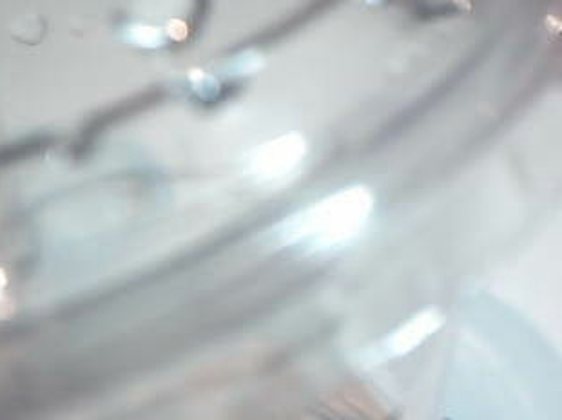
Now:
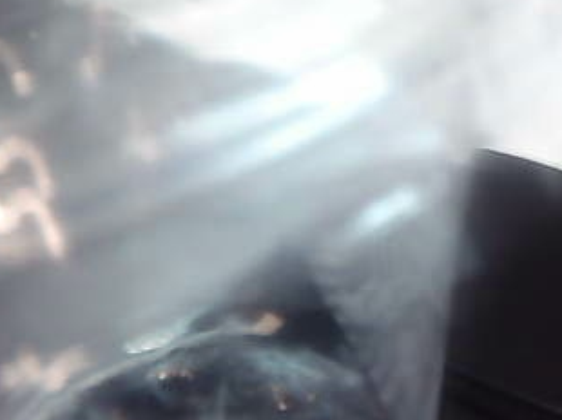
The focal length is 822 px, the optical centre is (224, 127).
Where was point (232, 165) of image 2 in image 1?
out of view
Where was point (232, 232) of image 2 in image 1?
out of view
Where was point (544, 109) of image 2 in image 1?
out of view
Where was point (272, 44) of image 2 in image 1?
out of view
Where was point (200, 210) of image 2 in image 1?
out of view
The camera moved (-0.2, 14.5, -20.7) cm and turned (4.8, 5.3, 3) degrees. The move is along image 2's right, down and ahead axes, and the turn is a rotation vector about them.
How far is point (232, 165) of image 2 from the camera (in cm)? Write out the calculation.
In image 1: out of view, so can't triangulate
Estimated depth ~ 25.0 cm
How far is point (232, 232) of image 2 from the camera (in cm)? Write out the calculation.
In image 1: out of view, so can't triangulate
Estimated depth ~ 22.8 cm
